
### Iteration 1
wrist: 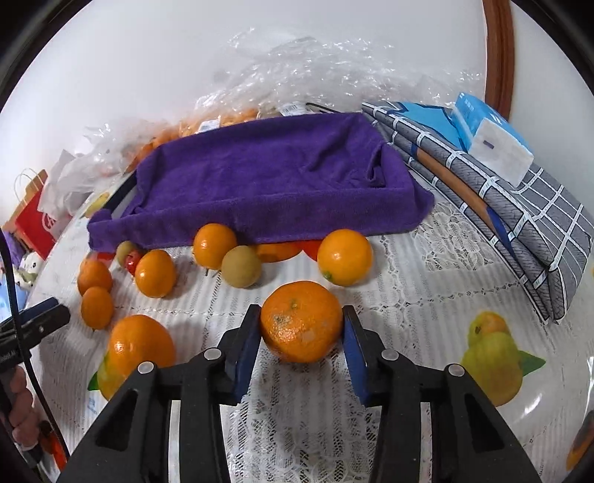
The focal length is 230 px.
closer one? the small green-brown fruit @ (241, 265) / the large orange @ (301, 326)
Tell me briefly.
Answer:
Should be the large orange.
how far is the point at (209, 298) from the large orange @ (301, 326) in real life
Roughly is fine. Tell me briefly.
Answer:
Best guess: 81 mm.

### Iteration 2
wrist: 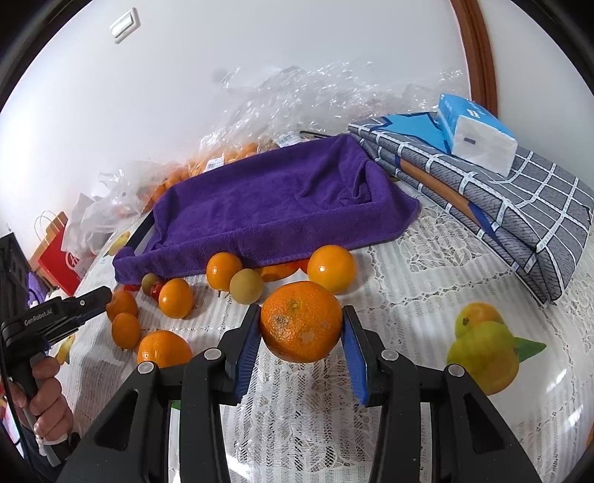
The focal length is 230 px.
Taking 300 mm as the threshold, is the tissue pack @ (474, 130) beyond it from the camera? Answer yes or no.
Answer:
No.
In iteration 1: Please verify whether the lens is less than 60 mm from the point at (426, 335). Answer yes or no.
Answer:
No.

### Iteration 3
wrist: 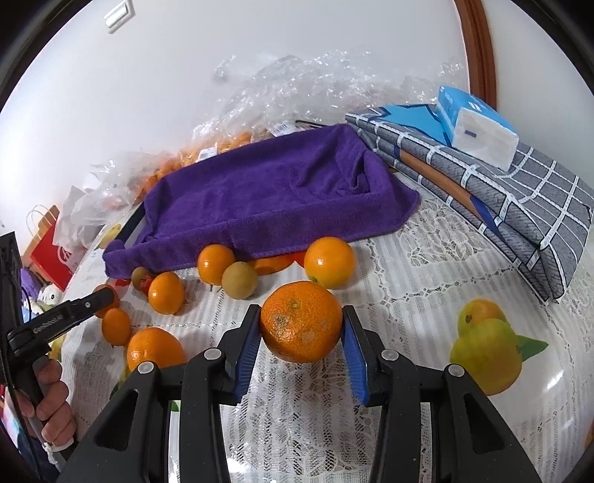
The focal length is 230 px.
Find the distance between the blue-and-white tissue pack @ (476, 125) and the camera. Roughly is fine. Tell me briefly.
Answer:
Roughly 165 mm from the viewpoint.
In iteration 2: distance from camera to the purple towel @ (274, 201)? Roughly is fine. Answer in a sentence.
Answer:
I'd estimate 270 mm.

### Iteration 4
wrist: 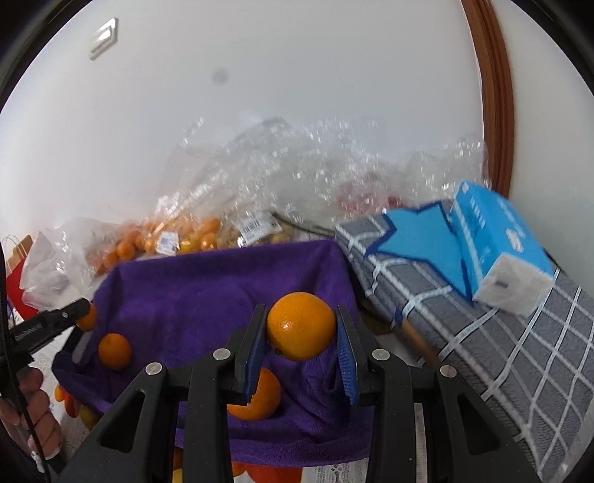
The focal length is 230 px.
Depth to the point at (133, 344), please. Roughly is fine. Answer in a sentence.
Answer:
I'd estimate 185 mm.
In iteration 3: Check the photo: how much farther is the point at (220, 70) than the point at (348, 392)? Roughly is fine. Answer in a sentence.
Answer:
The point at (220, 70) sits 245 mm further back.

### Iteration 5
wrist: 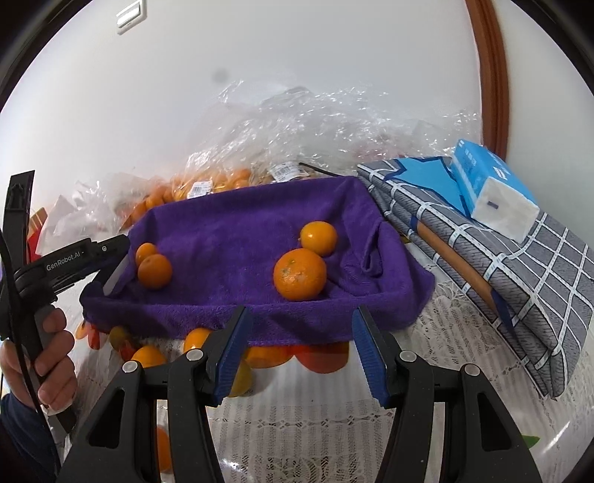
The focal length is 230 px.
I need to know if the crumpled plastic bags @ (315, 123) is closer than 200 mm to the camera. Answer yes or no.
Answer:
No.
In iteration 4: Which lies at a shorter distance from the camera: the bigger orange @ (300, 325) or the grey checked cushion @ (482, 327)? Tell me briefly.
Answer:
Looks like the bigger orange.
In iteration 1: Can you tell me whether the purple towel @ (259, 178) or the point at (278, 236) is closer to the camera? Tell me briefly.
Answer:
The point at (278, 236), it seems.
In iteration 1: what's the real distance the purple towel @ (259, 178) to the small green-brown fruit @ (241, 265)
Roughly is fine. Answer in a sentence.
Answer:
I'd say 126 mm.
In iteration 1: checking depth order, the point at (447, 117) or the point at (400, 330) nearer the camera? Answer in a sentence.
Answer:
The point at (400, 330) is closest.
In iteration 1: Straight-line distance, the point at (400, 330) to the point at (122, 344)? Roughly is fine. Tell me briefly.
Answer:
Around 155 mm, point to point.
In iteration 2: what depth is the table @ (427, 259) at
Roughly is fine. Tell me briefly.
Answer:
Approximately 157 mm.
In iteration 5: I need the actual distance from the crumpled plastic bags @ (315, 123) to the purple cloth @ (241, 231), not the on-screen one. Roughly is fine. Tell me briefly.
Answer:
Roughly 244 mm in a straight line.
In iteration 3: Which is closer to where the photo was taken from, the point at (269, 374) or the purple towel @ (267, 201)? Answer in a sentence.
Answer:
The point at (269, 374) is closer.
